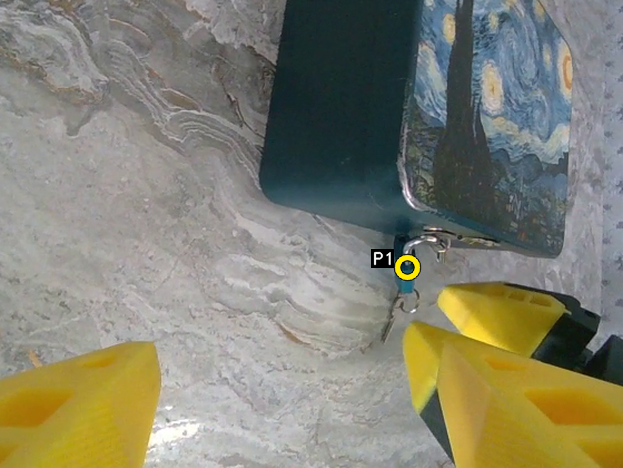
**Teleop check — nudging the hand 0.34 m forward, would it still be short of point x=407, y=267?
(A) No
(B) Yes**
A

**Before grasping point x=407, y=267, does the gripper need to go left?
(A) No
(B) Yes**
A

